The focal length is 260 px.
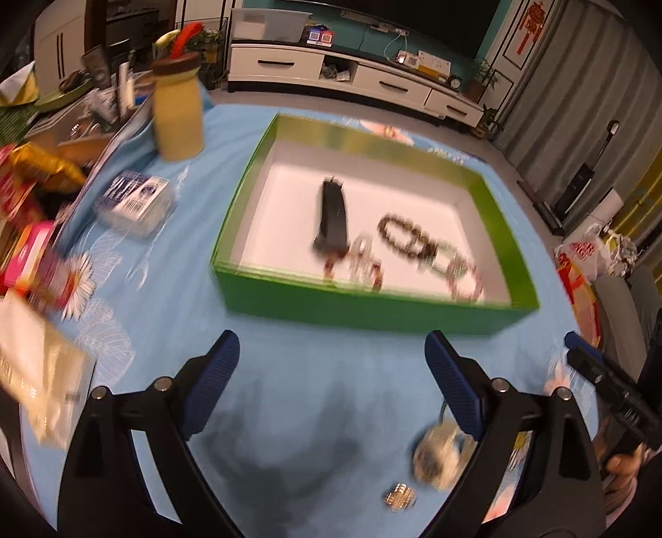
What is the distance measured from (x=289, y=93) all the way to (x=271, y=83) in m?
0.154

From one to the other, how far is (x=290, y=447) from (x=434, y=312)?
142 millimetres

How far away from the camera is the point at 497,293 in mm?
238

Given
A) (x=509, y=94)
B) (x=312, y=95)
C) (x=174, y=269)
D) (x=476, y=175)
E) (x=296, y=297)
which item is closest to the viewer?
(x=296, y=297)

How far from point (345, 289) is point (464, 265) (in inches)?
8.00

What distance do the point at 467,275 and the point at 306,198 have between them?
8.18 inches

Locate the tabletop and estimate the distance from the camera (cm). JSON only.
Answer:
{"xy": [289, 393], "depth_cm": 16.6}

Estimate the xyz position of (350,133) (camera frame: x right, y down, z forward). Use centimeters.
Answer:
(2.2, -14.5, 26.1)

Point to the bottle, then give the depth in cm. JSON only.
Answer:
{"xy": [178, 120], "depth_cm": 22.8}

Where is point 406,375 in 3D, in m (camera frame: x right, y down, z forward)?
(0.064, 0.096, 0.193)

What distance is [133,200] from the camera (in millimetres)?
184

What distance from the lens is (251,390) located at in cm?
16.0

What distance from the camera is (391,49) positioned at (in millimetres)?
1405

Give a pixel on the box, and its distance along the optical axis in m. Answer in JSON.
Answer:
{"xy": [364, 306], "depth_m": 0.162}

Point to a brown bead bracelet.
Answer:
(404, 233)

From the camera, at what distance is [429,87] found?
146.3 centimetres

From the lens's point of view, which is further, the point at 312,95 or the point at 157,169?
the point at 312,95

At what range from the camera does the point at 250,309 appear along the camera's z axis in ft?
0.576

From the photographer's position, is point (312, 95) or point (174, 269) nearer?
point (174, 269)

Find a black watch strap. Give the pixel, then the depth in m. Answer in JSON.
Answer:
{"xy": [332, 217], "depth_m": 0.232}

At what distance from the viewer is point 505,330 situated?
0.803 ft

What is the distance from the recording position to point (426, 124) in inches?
69.01
